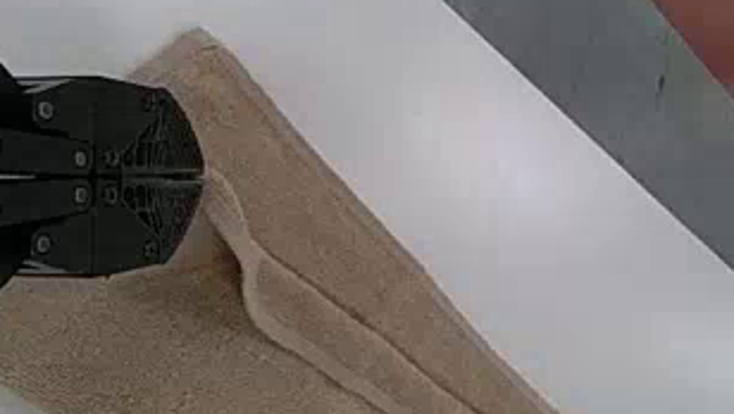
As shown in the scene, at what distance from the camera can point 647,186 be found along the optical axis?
1.80m

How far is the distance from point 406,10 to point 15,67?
0.24 metres

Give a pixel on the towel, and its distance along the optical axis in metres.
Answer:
(346,346), 0.308 metres

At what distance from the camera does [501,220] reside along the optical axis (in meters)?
0.38

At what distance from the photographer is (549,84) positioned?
1.61 meters

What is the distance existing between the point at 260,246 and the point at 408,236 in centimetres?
10.0

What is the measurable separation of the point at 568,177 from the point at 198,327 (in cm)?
30.8

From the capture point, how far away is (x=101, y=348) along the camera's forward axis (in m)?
0.25

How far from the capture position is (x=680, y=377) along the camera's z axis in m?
0.47

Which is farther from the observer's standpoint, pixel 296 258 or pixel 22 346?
pixel 296 258

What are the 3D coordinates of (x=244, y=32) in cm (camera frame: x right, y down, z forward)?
(-7.2, -10.3, 29.8)

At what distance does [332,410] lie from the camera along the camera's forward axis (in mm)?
304

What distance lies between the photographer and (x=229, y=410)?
27.7 cm

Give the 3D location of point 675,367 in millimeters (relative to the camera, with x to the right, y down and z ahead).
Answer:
(279, 145, 469)

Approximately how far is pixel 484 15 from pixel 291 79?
4.422ft

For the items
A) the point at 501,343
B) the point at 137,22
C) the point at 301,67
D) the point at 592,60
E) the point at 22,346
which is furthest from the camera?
the point at 592,60

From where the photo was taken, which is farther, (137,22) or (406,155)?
(406,155)

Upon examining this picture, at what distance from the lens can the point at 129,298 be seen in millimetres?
258
